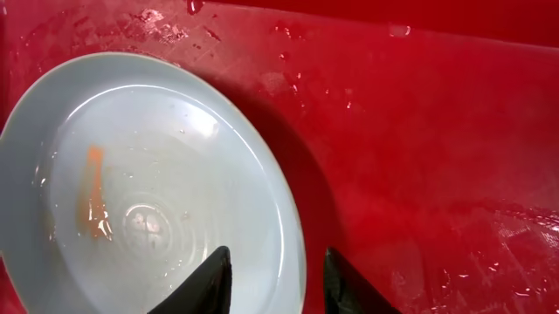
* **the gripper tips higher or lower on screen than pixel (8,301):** Higher.
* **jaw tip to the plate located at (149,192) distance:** 92mm.
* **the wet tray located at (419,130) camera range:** 116mm.
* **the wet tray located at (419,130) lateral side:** Right.
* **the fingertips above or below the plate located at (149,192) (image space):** Below.
